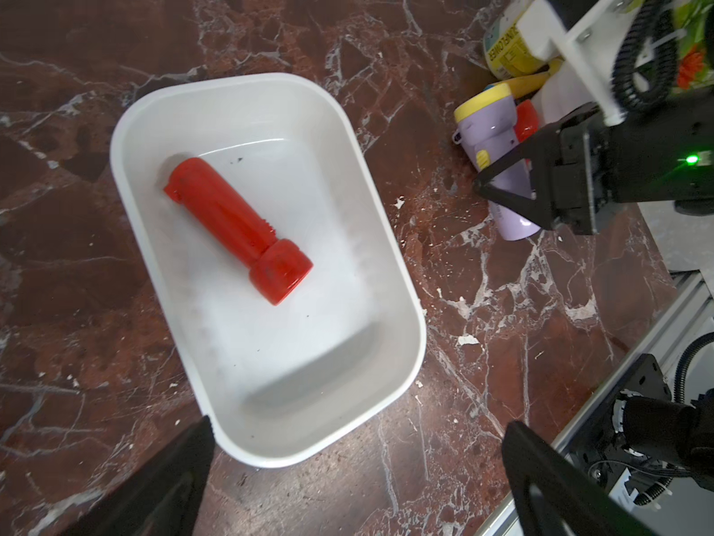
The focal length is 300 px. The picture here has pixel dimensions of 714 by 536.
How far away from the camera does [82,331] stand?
215 mm

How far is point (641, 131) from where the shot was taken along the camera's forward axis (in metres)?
0.170

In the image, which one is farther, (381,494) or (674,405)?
(674,405)

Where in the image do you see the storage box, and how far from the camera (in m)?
(394, 260), 0.242 m

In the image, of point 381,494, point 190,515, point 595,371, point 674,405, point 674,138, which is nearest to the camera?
point 190,515

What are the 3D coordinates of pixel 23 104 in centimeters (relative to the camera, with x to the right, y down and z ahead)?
(-24.8, -11.4, 22.1)

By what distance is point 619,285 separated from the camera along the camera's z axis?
435 millimetres

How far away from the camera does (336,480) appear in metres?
0.261

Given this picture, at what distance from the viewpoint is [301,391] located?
25.9 centimetres

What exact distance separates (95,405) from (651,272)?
27.48 inches

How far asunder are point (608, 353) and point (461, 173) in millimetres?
306

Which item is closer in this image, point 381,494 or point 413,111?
point 381,494

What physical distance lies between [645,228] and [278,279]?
584mm

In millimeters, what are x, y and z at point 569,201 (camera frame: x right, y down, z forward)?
(134, -39, 190)

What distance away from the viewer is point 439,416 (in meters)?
0.304

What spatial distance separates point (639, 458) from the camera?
377 millimetres

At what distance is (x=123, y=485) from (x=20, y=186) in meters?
0.259

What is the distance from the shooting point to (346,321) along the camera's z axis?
0.930 feet
